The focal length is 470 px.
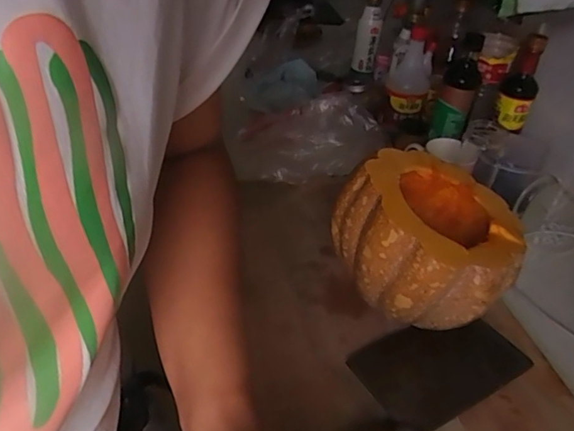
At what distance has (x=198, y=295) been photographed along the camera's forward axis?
310 millimetres

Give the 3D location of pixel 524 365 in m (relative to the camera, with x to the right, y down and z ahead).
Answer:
(0.263, 0.166, 0.513)

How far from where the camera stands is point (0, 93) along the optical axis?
0.487 feet

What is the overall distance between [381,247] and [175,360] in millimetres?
227

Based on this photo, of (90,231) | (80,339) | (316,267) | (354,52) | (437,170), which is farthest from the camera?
(354,52)

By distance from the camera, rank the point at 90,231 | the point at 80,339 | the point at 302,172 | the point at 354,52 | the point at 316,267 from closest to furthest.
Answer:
the point at 90,231
the point at 80,339
the point at 316,267
the point at 302,172
the point at 354,52

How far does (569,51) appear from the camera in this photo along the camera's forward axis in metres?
0.765

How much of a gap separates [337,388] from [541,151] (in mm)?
518

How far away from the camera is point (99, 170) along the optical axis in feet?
0.588

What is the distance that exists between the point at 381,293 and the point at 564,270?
0.386 metres

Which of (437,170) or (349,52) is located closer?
(437,170)

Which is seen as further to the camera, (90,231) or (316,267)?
(316,267)

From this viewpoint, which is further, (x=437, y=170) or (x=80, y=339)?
(x=437, y=170)

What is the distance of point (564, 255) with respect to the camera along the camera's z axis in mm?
700

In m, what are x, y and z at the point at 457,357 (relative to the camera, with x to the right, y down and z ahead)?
(0.192, 0.160, 0.526)

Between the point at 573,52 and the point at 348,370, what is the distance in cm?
63.6

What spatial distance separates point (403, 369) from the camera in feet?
1.667

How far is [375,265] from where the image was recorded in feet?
1.512

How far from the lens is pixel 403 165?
532mm

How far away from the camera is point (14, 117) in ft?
0.499

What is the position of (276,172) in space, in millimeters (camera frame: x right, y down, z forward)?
(-16, -65, 728)

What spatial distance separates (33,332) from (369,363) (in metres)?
0.387

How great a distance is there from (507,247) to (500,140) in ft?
0.853
